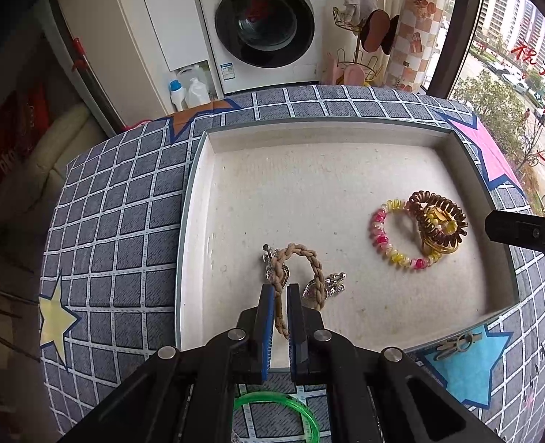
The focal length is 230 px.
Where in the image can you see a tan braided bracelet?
(312, 261)

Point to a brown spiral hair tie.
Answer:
(440, 206)

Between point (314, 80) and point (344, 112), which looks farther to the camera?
point (314, 80)

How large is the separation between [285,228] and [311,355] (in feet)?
0.402

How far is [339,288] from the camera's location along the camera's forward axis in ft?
0.514

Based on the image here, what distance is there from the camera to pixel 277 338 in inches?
5.85

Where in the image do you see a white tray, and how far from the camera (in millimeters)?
[192,210], 178 millimeters

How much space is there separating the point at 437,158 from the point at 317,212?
6.77 inches

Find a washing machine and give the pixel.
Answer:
[265, 27]

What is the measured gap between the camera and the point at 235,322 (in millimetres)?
157

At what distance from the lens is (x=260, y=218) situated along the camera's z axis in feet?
0.632

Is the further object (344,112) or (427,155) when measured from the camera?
(344,112)

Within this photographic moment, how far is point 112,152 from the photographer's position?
0.884 feet

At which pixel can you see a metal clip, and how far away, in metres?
(459, 343), 0.123 metres

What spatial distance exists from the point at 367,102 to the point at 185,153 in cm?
24.6

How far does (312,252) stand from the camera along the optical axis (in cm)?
16.4

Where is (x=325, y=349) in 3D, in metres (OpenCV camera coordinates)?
(0.019, 0.046, 0.070)

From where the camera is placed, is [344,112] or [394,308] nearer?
[394,308]

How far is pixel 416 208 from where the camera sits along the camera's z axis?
0.166 meters

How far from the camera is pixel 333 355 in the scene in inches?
2.54

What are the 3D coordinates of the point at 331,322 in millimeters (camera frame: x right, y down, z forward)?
(43, 73, 149)

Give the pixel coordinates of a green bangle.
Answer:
(279, 418)

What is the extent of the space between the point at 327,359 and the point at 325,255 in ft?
0.358
